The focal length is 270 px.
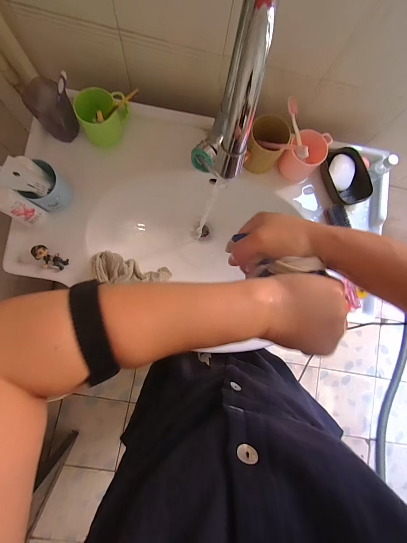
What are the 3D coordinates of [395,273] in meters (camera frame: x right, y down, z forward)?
(0.178, 0.002, 0.247)

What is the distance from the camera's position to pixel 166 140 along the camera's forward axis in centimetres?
62.8

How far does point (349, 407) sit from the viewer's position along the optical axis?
54.00 inches

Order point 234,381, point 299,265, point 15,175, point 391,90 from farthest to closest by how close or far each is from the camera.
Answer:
1. point 391,90
2. point 15,175
3. point 234,381
4. point 299,265

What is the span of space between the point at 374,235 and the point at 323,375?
4.354 feet

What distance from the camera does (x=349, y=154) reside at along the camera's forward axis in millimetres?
617

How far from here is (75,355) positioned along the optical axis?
0.601ft

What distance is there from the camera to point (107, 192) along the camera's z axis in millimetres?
595

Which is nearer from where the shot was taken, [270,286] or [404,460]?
[270,286]

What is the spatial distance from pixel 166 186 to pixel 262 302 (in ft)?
1.67

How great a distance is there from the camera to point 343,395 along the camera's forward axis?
4.540 feet

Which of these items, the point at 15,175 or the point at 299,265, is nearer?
the point at 299,265

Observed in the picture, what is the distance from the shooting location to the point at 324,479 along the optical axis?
17.2cm

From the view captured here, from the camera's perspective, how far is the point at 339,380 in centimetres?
139.4

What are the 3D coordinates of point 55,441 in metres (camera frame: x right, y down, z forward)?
(-0.653, 0.749, 1.179)

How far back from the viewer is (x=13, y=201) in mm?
444

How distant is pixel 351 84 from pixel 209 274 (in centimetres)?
52.6

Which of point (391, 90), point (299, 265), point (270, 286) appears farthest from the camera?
point (391, 90)

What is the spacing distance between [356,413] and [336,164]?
131.5 cm

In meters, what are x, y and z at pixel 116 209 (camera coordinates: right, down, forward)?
(-0.201, -0.144, 0.617)

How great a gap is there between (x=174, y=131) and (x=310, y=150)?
1.012 ft

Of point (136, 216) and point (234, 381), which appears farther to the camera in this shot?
point (136, 216)

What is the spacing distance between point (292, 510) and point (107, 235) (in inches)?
22.57
